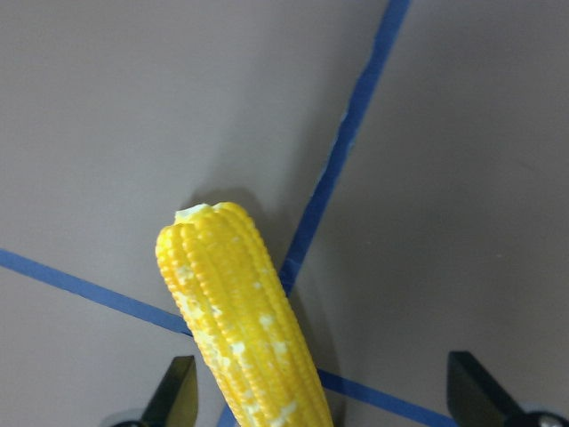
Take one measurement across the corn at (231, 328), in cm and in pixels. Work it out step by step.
Actual span: about 4.7 cm
Endpoints: (196, 343), (288, 304)
Span in the image = sqrt((288 - 196)^2 + (343 - 304)^2) = 100 px
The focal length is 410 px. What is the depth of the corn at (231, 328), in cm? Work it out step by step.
Depth = focal length * actual span / span in the image = 410 * 4.7 / 100 = 19.3 cm
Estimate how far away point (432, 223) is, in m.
0.22
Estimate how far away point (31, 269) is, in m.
0.23
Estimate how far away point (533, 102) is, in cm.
21.0
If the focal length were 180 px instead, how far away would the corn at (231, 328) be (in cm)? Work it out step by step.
Depth = focal length * actual span / span in the image = 180 * 4.7 / 100 = 8.5 cm
